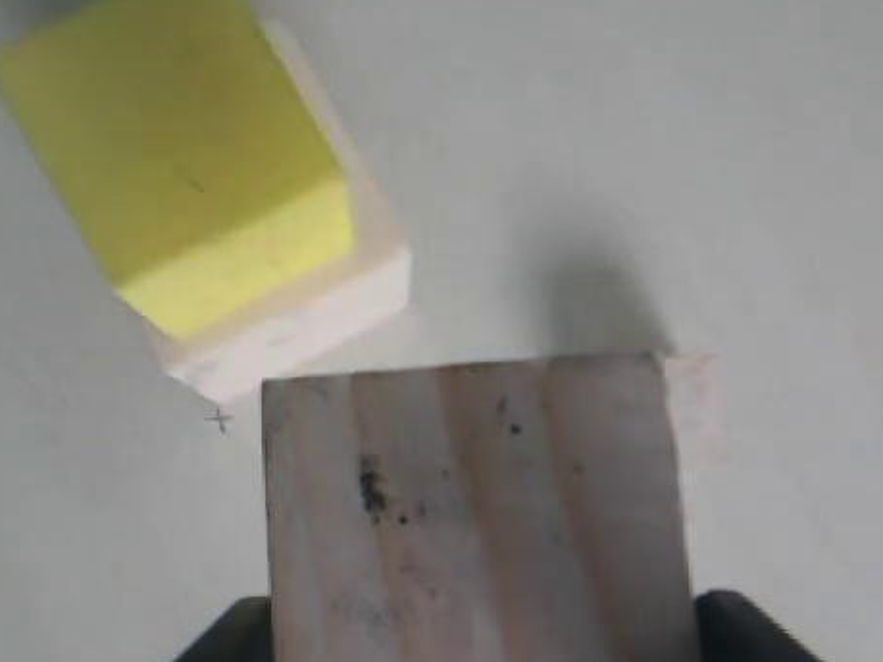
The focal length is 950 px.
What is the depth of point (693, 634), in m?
0.102
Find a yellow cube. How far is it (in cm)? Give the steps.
Location: (183, 151)
Edge pixels: (69, 210), (291, 83)
Apparent span = sqrt((291 - 69)^2 + (210 - 83)^2) = 256 px
Real span: about 5.8 cm
Depth = focal length * real span / apparent span = 950 * 5.8 / 256 = 21.5 cm
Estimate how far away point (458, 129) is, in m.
0.366
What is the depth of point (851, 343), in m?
0.371
